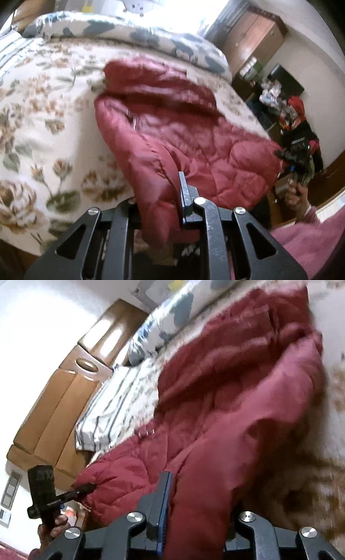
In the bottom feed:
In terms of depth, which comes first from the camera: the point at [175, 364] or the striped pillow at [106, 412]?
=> The point at [175, 364]
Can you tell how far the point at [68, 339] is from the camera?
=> 147.2 centimetres
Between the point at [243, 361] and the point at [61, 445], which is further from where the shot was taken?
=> The point at [61, 445]
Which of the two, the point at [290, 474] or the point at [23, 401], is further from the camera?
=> The point at [23, 401]
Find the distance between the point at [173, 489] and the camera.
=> 10.9 centimetres
